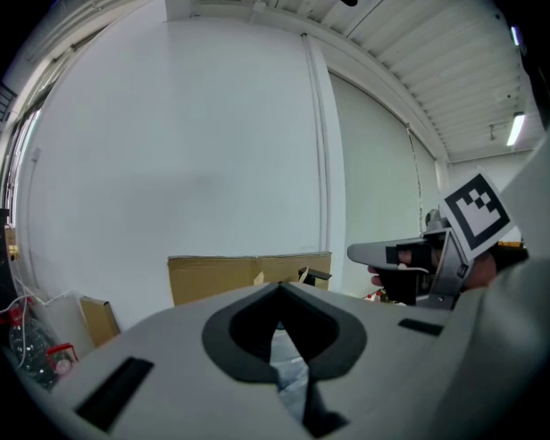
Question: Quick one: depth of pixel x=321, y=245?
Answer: 0.548 m

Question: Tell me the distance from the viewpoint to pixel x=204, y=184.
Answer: 0.423 m

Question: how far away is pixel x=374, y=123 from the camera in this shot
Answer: 0.980 m

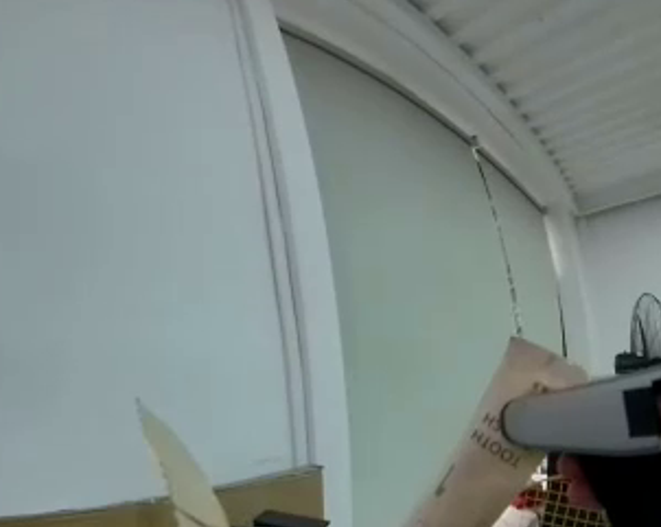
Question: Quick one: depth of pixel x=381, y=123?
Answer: 1.595 m

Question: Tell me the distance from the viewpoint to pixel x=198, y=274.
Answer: 0.528 m

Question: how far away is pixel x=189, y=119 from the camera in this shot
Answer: 0.639 m

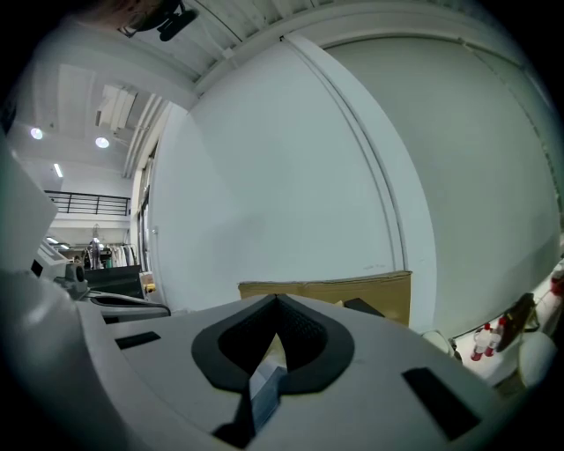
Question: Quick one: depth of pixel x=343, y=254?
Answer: 0.373 m

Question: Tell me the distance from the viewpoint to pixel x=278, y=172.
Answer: 0.487 m

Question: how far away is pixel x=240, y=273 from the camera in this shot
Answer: 0.555 m

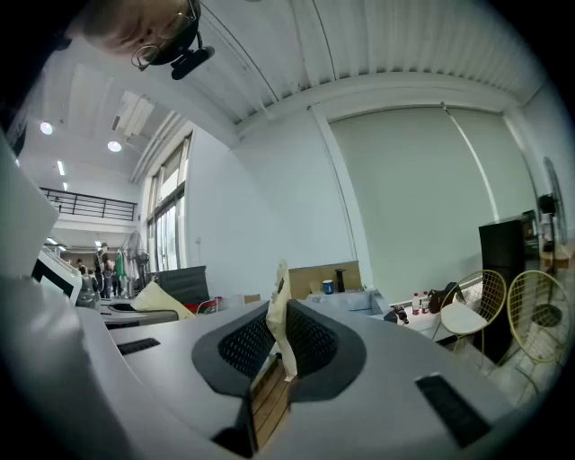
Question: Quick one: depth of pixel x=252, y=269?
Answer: 1.384 m

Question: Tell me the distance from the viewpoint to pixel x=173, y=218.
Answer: 2.696 m

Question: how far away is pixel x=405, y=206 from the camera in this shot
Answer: 1.009 m

